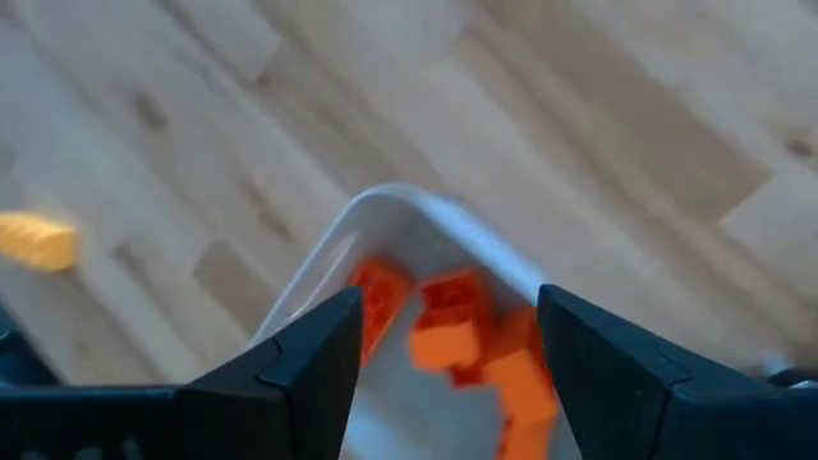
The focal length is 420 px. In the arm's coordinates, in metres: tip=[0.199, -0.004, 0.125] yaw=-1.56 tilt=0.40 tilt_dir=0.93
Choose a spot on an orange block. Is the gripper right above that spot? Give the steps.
Orange block: at (385, 283)
Spot straight below the gripper: (512, 237)
Gap right in the picture: about -0.068 m
Gap up in the picture: about -0.025 m
Picture right, in the arm's axes = (cos(yaw), sin(yaw)) = (cos(-1.56), sin(-1.56)) = (0.011, -1.000)
Picture up, in the arm's axes = (-sin(yaw), cos(yaw)) = (1.000, 0.011)
Move = gap right * picture right + gap up * picture up = -0.068 * (0.011, -1.000) + (-0.025) * (1.000, 0.011) = (-0.026, 0.068) m
Target = tip + move = (0.199, -0.004) + (-0.026, 0.068) = (0.173, 0.064) m
Length of the move = sqrt((-0.026)^2 + 0.068^2) = 0.073 m
Lined up (within 0.02 m)? 0.073 >= 0.02, so no
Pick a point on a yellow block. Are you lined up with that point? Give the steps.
Yellow block: at (38, 240)
Spot straight below the gripper: (512, 237)
Gap right in the picture: about -0.361 m
Gap up in the picture: about -0.013 m
Picture right, in the arm's axes = (cos(yaw), sin(yaw)) = (cos(-1.56), sin(-1.56)) = (0.011, -1.000)
Picture up, in the arm's axes = (-sin(yaw), cos(yaw)) = (1.000, 0.011)
Move = gap right * picture right + gap up * picture up = -0.361 * (0.011, -1.000) + (-0.013) * (1.000, 0.011) = (-0.017, 0.361) m
Target = tip + move = (0.199, -0.004) + (-0.017, 0.361) = (0.182, 0.357) m
Length of the move = sqrt((-0.017)^2 + 0.361^2) = 0.361 m
Lined up (within 0.02 m)? 0.361 >= 0.02, so no
